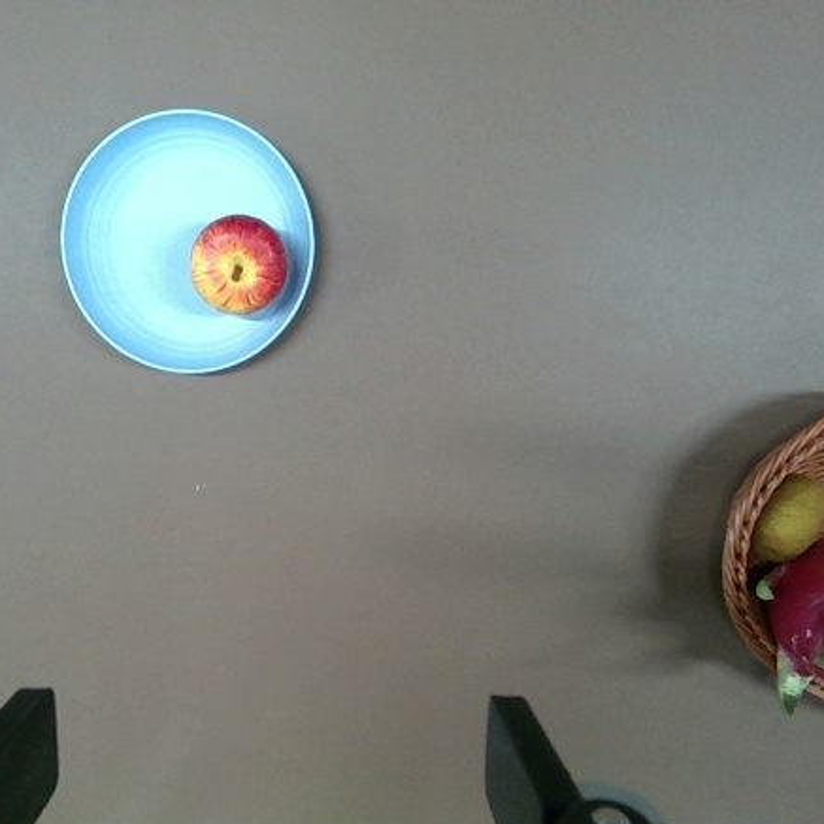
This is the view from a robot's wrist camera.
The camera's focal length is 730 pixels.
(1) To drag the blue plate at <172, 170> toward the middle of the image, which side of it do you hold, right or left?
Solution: Right.
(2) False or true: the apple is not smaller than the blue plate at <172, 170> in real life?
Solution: False.
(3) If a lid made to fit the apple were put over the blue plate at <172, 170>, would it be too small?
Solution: Yes.
